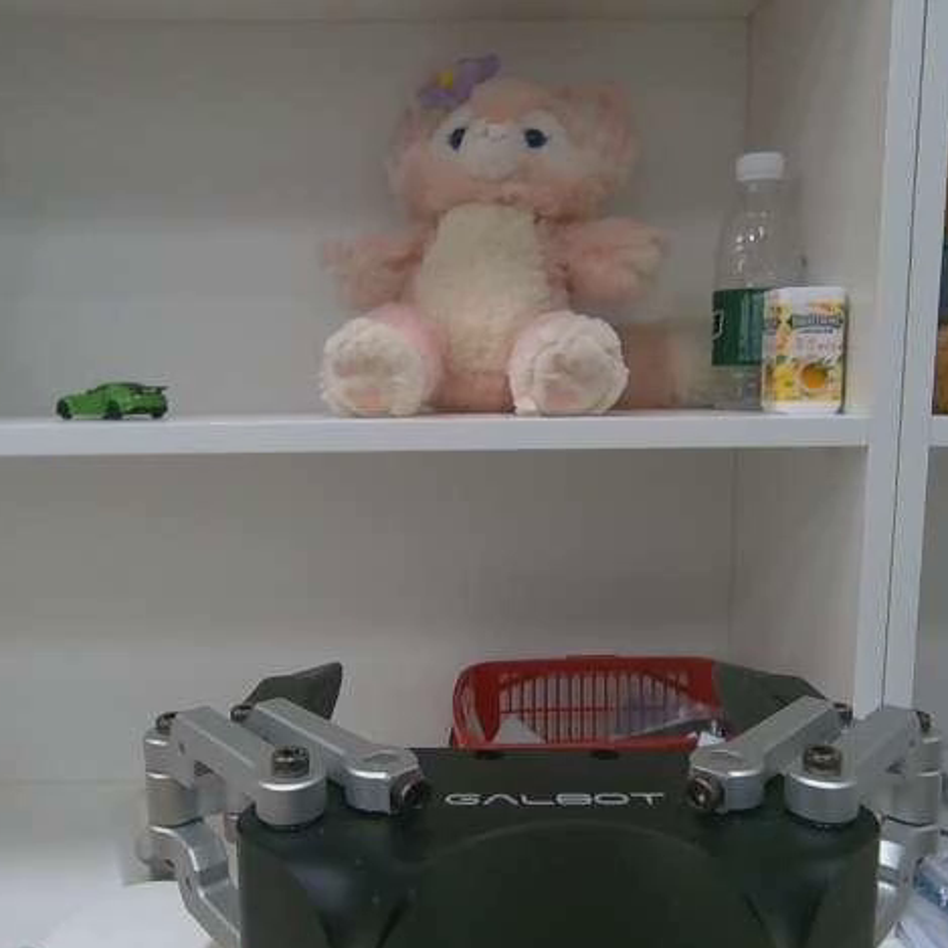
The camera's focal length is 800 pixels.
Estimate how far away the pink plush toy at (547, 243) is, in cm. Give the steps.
Physical span ≈ 20.6 cm
Endpoints: (378, 234), (660, 250)
Apparent span = √((660 - 378)² + (250 - 234)²) = 282 px
Distance = focal length × physical span / apparent span = 800 × 20.6 / 282 = 58.4 cm
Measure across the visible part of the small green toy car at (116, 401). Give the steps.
Physical span ≈ 7.6 cm
Endpoints: (59, 401), (166, 401)
Apparent span = 166 - 59 = 107 px
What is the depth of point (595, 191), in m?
0.584
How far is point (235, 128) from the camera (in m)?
0.664
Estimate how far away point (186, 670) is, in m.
0.728
